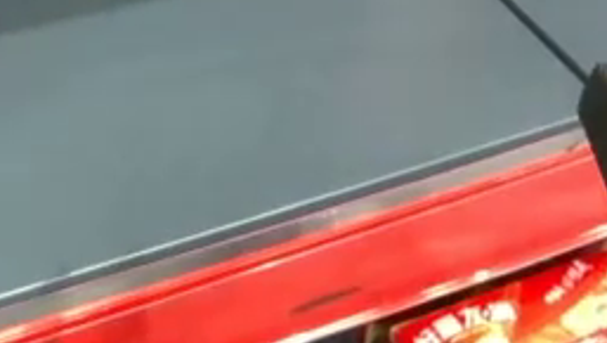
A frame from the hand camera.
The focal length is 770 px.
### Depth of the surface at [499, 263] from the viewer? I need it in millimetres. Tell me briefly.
About 285 mm.

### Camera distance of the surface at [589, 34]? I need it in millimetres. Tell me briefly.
Close to 321 mm.

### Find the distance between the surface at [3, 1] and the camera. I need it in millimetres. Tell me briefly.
Roughly 299 mm.

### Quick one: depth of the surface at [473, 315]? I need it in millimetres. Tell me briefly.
Estimated at 535 mm.

